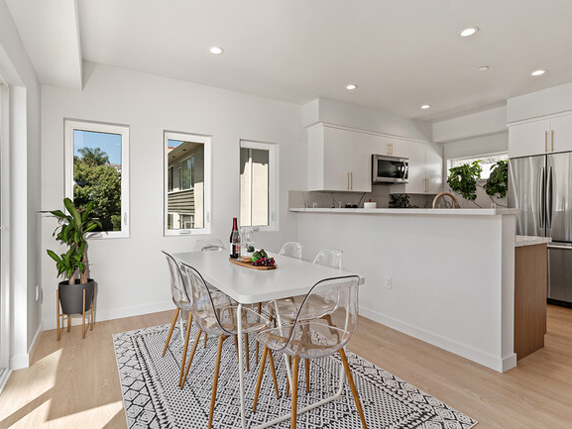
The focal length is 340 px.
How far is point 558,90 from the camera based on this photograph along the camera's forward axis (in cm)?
404

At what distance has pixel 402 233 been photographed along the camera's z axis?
10.6ft

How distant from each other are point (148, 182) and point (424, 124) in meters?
4.39

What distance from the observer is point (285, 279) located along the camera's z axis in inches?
74.2

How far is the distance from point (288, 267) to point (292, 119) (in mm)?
2883

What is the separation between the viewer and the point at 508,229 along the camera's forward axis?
2488 millimetres

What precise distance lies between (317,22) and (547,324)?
3601 millimetres

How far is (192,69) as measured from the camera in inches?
138

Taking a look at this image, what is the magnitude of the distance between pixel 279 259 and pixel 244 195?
6.21 feet

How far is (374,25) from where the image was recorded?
8.88ft

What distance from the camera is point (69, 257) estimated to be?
9.62 feet

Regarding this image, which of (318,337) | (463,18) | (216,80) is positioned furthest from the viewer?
(216,80)

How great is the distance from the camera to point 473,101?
461cm

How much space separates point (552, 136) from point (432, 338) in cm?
297

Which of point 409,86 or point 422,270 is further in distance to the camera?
point 409,86

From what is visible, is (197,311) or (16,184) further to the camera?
(16,184)

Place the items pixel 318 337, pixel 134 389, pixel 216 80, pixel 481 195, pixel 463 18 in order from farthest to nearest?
pixel 481 195, pixel 216 80, pixel 463 18, pixel 134 389, pixel 318 337

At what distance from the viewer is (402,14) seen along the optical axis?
101 inches

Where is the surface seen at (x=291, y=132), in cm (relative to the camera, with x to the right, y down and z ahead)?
(8, -111, 465)

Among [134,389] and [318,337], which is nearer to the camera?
[318,337]

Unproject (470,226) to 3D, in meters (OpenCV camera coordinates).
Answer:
(1.41, 0.09, 2.67)

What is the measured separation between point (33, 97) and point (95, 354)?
2100 mm

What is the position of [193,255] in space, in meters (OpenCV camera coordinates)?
(-0.76, 0.33, 2.80)
